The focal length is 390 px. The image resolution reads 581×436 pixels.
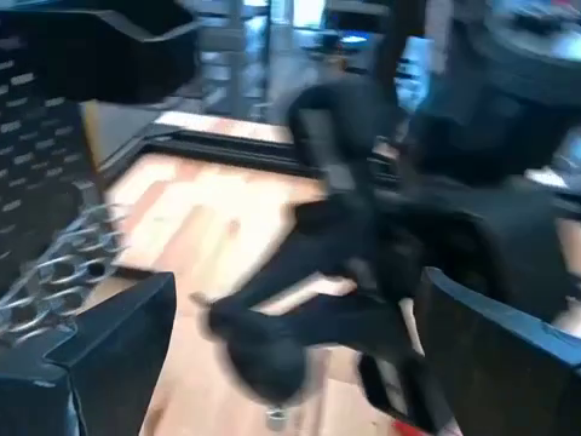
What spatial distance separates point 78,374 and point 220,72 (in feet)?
7.411

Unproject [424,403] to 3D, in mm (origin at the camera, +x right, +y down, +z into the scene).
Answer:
(68, 95, 203)

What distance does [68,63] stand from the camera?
24.3 centimetres

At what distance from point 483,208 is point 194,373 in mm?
293

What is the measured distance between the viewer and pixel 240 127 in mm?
782

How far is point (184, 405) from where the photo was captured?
331 millimetres

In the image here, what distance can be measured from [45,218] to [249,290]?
0.239 meters

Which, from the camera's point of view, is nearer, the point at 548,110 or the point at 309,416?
the point at 548,110

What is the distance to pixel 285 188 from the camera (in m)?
0.621

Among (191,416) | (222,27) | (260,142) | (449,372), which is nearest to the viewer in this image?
(449,372)

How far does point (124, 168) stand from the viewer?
2.035 ft

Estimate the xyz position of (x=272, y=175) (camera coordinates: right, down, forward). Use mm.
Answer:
(-30, -71, 652)

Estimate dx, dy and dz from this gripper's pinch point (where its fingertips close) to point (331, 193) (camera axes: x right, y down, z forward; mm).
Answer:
(17, -32, 82)

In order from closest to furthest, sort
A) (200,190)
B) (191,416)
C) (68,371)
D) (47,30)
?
(68,371) → (47,30) → (191,416) → (200,190)

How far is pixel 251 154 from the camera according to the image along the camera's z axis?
0.674 meters

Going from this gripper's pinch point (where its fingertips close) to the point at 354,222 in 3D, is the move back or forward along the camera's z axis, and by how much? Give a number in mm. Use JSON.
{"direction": "forward", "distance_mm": 69}

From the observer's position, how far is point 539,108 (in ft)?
0.620

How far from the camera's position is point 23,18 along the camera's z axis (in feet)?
0.783

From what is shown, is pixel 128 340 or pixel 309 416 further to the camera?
pixel 309 416

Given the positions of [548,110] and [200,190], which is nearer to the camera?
[548,110]

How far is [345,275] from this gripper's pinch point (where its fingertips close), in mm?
100

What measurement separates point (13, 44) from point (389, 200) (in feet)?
0.887

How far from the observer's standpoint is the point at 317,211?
0.195 m

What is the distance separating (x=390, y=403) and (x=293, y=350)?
0.132 m

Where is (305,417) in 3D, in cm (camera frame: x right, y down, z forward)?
(1.3, 17.1, 33.4)

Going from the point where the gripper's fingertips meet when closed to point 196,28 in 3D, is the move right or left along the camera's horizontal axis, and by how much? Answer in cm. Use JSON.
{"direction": "left", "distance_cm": 7.0}

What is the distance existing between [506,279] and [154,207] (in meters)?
0.489
